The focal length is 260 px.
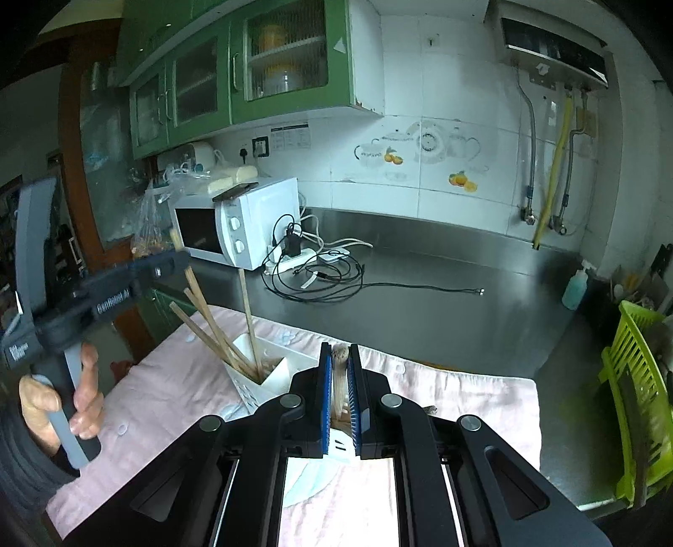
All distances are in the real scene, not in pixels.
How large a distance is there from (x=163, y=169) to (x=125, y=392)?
111.1 cm

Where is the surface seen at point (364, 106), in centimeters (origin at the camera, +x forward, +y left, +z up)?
(53.3, -7.2, 44.9)

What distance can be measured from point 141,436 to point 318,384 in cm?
45.7

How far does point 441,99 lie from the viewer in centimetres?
61.4

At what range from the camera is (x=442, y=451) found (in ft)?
0.21

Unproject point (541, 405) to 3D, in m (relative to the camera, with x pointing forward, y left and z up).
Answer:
(0.337, -0.394, -0.228)

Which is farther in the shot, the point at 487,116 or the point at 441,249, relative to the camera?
the point at 441,249

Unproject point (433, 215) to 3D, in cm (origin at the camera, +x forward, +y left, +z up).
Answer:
(83.8, -34.0, 24.6)

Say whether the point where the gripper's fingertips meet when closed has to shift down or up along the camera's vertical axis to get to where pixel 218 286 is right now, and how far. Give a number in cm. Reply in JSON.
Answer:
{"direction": "up", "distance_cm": 3.4}

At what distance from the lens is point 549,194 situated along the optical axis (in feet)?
1.93

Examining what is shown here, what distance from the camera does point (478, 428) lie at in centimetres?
6.0

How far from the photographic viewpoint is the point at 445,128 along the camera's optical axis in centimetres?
66.3

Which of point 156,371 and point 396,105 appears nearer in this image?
point 156,371

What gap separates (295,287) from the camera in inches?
28.54

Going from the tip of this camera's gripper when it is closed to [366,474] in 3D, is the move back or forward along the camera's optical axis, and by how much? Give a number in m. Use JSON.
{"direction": "forward", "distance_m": 0.156}

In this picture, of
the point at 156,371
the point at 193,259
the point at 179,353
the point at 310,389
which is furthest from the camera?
the point at 193,259

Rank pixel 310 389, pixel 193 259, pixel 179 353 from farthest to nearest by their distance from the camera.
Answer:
pixel 193 259
pixel 179 353
pixel 310 389

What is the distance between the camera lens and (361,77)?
478mm

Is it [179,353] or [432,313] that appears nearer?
[179,353]

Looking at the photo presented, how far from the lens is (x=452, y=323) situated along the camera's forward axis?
572 millimetres

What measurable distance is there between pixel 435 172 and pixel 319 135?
0.44m

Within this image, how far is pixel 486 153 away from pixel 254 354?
85.0cm

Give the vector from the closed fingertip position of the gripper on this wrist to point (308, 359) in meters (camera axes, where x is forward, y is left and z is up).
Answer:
(0.170, 0.034, -0.051)

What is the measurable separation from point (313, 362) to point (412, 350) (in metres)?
0.28

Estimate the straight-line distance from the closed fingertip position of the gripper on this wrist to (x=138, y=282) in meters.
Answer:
0.14

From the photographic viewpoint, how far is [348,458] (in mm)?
293

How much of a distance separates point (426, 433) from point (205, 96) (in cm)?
95.3
